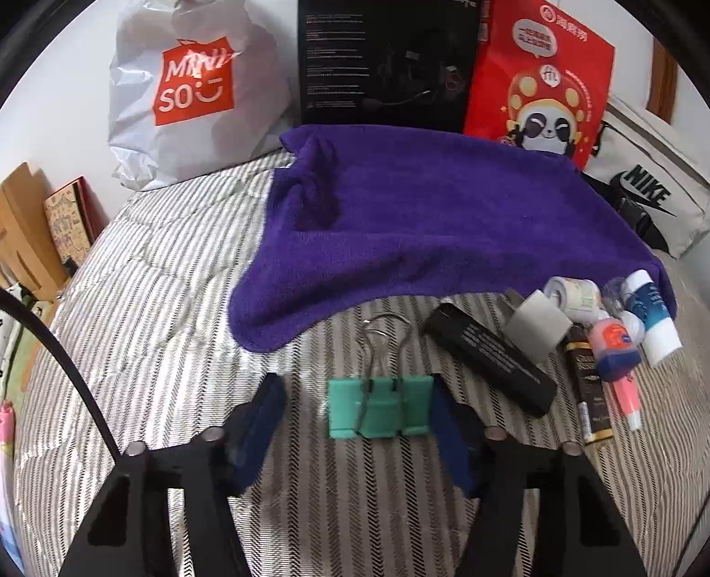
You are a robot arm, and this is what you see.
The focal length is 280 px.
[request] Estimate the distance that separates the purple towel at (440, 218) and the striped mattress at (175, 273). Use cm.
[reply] Somewhere around 20.0 cm.
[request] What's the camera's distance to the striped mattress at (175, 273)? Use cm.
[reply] Its depth is about 16.9 cm.
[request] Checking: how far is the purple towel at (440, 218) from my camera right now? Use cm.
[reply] About 20.5 cm from the camera.
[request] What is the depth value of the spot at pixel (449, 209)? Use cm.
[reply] It's roughly 21.5 cm from the lens.
